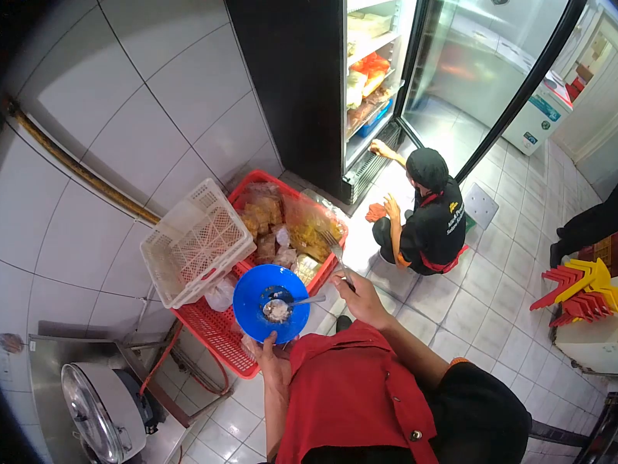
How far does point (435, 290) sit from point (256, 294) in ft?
4.29

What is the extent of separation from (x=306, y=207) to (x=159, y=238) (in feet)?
2.39

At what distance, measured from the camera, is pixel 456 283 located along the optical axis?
134.6cm

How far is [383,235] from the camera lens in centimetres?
119.6

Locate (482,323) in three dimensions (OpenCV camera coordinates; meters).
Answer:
(1.178, 0.629, 1.219)

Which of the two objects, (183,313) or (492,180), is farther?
(492,180)

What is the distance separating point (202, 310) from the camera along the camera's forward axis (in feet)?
4.08

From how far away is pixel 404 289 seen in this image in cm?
140.6

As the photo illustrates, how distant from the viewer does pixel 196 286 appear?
33.90 inches

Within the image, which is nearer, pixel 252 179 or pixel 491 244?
pixel 252 179

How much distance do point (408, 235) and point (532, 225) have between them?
4.950ft

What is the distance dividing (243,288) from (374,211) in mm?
1235

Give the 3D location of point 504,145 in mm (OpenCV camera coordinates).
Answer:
(1931, -917, 1673)

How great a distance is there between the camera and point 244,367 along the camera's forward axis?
971 millimetres

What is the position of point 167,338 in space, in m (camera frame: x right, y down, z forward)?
(-1.045, 0.741, 1.374)

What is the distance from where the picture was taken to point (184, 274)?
102.3cm

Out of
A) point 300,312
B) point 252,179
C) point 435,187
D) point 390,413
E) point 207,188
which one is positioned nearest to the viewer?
point 390,413

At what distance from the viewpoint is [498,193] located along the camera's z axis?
1515 mm

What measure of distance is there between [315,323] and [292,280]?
1014mm

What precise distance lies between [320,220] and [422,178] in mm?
479

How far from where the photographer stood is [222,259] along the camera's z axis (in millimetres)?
858

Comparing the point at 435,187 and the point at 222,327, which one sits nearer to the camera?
the point at 435,187

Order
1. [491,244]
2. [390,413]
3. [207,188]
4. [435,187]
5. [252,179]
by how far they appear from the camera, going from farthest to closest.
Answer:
[491,244] > [252,179] > [207,188] > [435,187] > [390,413]
